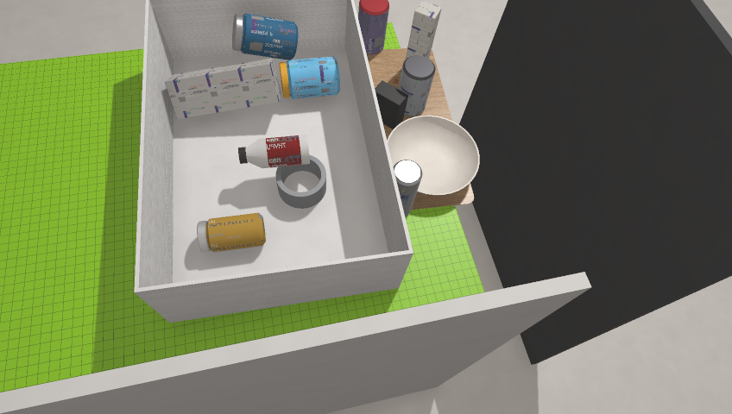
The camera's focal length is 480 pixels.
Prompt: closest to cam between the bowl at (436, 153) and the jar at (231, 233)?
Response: The jar.

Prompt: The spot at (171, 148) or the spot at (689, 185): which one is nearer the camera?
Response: The spot at (689, 185).

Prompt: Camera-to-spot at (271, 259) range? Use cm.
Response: 88.3 centimeters.

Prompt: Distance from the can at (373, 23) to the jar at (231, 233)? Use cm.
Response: 55.0 centimeters.

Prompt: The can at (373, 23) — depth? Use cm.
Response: 105.0 centimeters.

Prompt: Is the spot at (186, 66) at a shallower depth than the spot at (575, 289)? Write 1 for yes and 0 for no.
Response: 0

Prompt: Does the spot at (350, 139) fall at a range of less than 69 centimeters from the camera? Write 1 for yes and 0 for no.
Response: 0

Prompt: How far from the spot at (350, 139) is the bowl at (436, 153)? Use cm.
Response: 18.2 centimeters.

